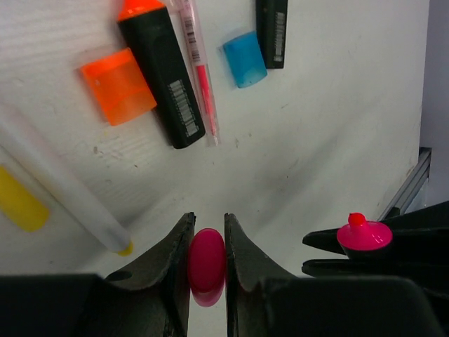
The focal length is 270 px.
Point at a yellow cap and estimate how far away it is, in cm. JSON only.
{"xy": [19, 205], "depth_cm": 11.8}
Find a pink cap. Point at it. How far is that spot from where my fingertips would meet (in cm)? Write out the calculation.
Where the fingertips would meet: pixel (213, 215), depth ≈ 14.8 cm
Pink cap: pixel (206, 266), depth ≈ 10.5 cm
Forward = object depth − fingertip depth = 10.5 − 14.8 = -4.3 cm
Right of the fingertips ≈ 0.0 cm
Down from the fingertips ≈ 1.3 cm
Straight-line distance = √(forward² + right² + down²) = √((-4.3)² + 0.0² + 1.3²) = 4.5 cm
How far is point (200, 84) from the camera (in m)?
0.17
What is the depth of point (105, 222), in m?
0.15
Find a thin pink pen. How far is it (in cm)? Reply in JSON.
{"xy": [189, 14], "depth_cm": 15.3}
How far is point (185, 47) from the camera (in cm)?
16.2
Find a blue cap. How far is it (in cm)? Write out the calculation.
Location: (242, 50)
Edges: (238, 37), (254, 82)
Size in the image = √((254 − 238)² + (82 − 37)²) = 48 px
Physical size ≈ 3.1 cm
Distance = focal length × physical size ÷ size in the image = 270 × 3.1 ÷ 48 = 17.4 cm
